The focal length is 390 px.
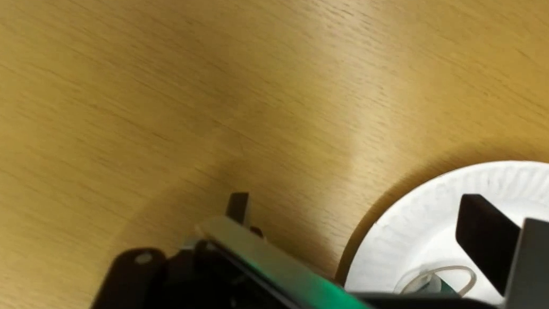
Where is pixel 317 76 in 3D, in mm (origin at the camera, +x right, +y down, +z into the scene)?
(29, -52, 261)

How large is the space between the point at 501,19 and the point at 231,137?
200 mm

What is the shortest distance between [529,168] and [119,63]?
274mm

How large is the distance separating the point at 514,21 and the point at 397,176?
0.430ft

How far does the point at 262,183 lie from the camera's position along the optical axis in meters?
0.267

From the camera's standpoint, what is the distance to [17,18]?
250 mm

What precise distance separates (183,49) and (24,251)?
0.567ft

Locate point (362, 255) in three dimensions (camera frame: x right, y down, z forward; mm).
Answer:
(59, 68, 262)

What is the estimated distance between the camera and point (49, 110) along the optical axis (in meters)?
0.256

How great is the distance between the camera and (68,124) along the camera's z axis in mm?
257

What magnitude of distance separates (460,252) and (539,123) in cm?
10.6

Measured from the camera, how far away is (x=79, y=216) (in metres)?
0.264

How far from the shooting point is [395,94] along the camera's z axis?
264 mm

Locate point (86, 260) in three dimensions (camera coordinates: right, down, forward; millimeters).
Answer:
(-127, 72, 267)

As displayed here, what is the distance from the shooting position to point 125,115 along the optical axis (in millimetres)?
258

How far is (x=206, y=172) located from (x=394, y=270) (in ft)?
0.479

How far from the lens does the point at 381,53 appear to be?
0.261 m

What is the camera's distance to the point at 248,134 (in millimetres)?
263
